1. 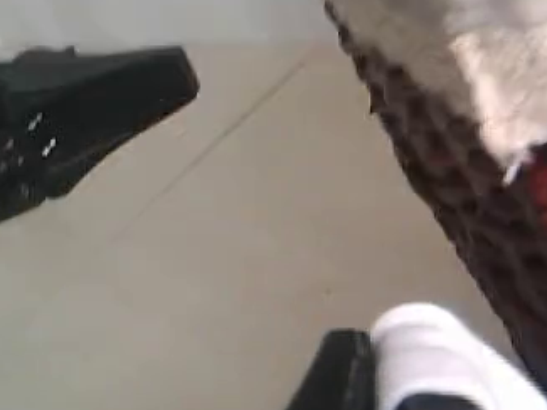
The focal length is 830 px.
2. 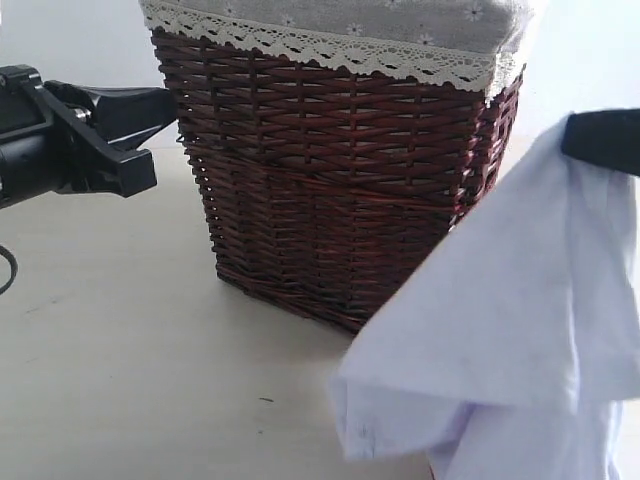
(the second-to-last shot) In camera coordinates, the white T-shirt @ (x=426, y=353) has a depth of 10.6 cm.
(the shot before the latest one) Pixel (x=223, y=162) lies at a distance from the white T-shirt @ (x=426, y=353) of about 89.0 cm.
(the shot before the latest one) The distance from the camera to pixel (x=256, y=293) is 74.9 cm.
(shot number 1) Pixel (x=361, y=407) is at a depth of 9.4 cm.
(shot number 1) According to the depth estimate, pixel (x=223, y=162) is 99.0 cm from the camera.
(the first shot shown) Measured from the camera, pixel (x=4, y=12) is 201.7 cm away.
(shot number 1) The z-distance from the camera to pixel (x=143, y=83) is 41.4 cm.
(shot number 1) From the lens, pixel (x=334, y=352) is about 10.8 cm away.
